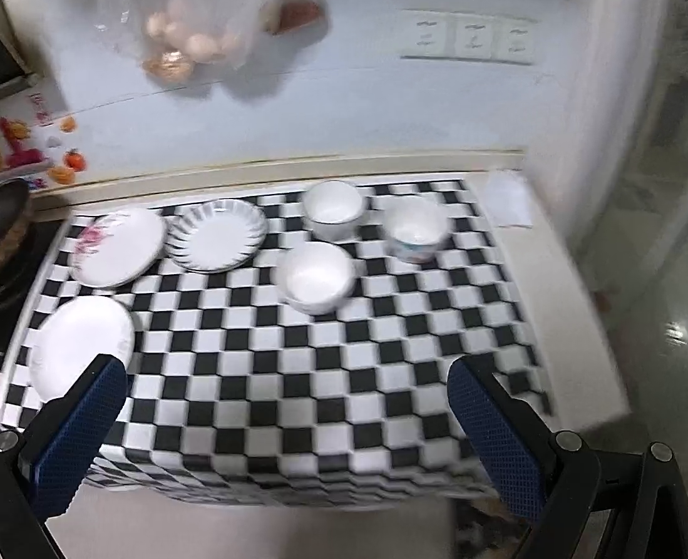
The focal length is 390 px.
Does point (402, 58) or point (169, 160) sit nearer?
point (402, 58)

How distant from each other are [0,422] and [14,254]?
31.5 centimetres

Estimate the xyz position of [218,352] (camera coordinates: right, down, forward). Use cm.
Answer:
(-17.6, 10.6, 52.3)

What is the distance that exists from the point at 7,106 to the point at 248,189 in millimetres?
586

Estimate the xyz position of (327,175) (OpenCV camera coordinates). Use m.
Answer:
(-0.032, -0.209, 0.761)

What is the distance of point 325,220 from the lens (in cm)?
64.0

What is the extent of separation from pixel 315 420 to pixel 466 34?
648 mm

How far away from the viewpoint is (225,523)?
995 mm

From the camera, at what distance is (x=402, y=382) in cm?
49.6

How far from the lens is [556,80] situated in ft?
2.003

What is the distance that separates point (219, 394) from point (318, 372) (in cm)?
13.6

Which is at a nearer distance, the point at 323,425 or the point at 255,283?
the point at 323,425

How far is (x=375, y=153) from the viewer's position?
742 millimetres

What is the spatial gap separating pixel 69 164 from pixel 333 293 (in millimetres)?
664

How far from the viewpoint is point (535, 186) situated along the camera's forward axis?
77.3 centimetres

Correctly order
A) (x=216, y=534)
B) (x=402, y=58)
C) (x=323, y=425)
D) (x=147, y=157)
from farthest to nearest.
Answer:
(x=216, y=534) → (x=147, y=157) → (x=402, y=58) → (x=323, y=425)

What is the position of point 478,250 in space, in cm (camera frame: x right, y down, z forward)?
(23.3, -4.7, 63.7)

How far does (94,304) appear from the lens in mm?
557

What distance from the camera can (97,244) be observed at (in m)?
0.659

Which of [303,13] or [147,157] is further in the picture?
[147,157]

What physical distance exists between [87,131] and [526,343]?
2.916ft

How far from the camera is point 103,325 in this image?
542mm

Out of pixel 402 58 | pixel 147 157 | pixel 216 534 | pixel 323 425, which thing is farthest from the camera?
pixel 216 534
